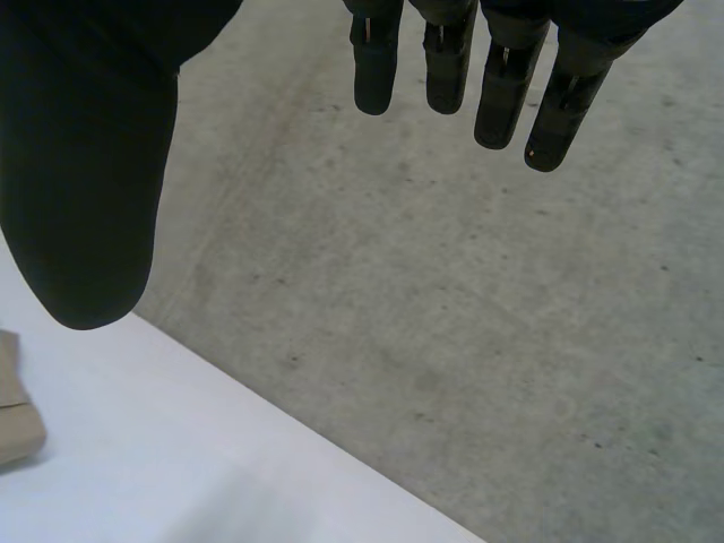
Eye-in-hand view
### Which is the closer of the two, pixel (468,525) or pixel (84,422)? Tell me briefly.
pixel (84,422)

### Has pixel (517,364) got more than 1100 mm of space between it and the camera? Answer yes or no.
no

### Please compute the straight-line distance between pixel (517,364) and pixel (668,274). Tell me briefly.
Best guess: 229 mm.

### Depth to pixel (574,301), please. Answer in a sentence.
The depth is 603 mm.

### Give me the range from the camera to pixel (546,421). Tell me briefly.
Roughly 618 mm.

### Can you measure pixel (84,422) to pixel (468,525)? Tell me briefly.
Just about 532 mm.

### Depth of pixel (668,274) from the viewer? Answer in a sentence.
Pixel (668,274) sits about 583 mm away.

